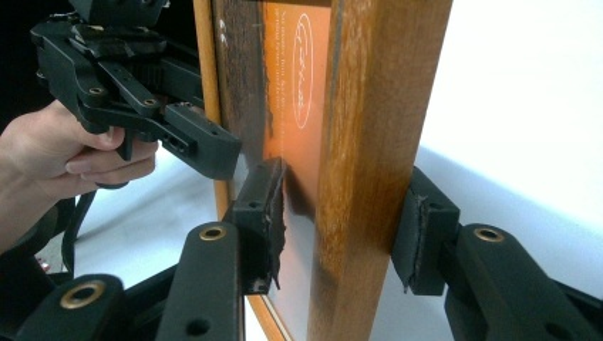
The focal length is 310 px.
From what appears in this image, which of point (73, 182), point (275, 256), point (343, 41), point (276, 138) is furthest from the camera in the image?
point (73, 182)

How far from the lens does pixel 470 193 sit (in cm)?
18.5

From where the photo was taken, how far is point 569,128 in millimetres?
190

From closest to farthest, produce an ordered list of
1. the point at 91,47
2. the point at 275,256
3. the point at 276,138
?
the point at 275,256, the point at 276,138, the point at 91,47

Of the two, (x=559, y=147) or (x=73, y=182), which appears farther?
(x=73, y=182)

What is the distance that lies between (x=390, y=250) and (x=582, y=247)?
0.12 metres

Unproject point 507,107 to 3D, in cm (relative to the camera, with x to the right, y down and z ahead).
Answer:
(14.8, -4.5, 22.1)

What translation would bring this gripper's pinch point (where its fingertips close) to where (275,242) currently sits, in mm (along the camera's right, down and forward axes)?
(-15, 12, -33)

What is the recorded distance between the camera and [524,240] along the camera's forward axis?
0.514 ft

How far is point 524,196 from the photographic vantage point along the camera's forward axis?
0.564ft

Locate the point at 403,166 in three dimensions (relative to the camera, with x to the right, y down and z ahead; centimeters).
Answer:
(2.4, -0.1, 7.3)

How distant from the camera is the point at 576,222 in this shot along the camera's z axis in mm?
153

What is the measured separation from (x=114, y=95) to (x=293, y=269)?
12.6 centimetres

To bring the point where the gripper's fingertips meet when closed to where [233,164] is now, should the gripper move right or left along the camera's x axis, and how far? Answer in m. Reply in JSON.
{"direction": "left", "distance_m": 0.040}

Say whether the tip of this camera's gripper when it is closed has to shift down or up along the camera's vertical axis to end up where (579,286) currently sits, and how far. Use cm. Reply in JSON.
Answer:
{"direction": "down", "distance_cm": 4.5}

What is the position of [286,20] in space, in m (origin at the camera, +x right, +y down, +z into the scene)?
(-0.004, -0.043, 0.088)

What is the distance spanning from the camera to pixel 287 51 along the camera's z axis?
0.09 metres

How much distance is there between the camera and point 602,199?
0.16 m

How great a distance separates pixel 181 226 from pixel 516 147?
0.861 ft

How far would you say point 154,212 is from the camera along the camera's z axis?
0.994 ft

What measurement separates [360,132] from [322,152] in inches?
0.44

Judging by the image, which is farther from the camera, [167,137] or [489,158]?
[489,158]

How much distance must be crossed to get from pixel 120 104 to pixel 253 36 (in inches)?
3.16

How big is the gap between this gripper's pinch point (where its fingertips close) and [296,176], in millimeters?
19

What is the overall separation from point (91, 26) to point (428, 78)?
7.56 inches

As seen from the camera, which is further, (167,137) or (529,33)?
(529,33)

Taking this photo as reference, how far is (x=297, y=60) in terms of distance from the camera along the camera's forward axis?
0.09 metres
